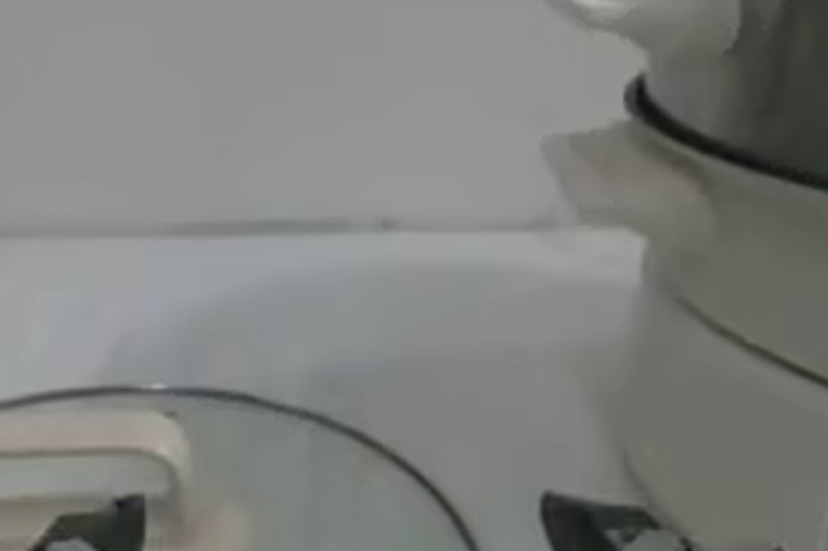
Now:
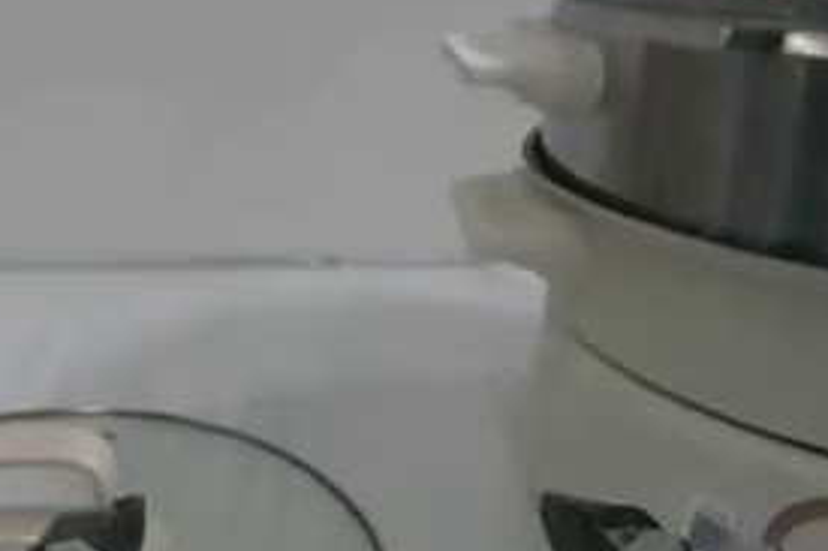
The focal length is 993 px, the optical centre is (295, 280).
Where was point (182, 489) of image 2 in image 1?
[255, 474]
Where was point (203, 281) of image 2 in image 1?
[254, 245]
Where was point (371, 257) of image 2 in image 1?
[429, 218]
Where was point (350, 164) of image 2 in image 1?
[408, 120]
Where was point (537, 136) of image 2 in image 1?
[639, 88]
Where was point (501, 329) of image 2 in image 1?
[573, 294]
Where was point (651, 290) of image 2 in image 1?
[788, 257]
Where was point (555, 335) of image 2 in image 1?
[661, 305]
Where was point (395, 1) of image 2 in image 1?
out of view
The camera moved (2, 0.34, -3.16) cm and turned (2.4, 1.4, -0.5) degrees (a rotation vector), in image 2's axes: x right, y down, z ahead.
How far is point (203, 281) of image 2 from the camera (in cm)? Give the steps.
In image 1: (254, 245)
Lens distortion: small
With the camera's turn undone = (254, 245) rotated by (-2.4, -1.4, 0.5) degrees = (230, 286)
Parallax in x = 230 - 203 = 27 px
Pixels from centre = 230 - 295 = -65 px
Depth = (focal length * move right - pixels from centre * move ahead) / parallax = (993 * 2 - (-65) * (-3.16)) / 27 = (1986 - 205.4) / 27 = 1780.6 / 27 = 65.9 cm
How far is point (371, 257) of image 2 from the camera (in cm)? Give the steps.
In image 1: (429, 218)
Lens distortion: small
With the camera's turn undone = (429, 218) rotated by (-2.4, -1.4, 0.5) degrees = (405, 261)
Parallax in x = 405 - 371 = 34 px
Pixels from centre = 405 - 295 = 110 px
Depth = (focal length * move right - pixels from centre * move ahead) / parallax = (993 * 2 - 110 * (-3.16)) / 34 = (1986 - (-347.6)) / 34 = 2333.6 / 34 = 68.6 cm
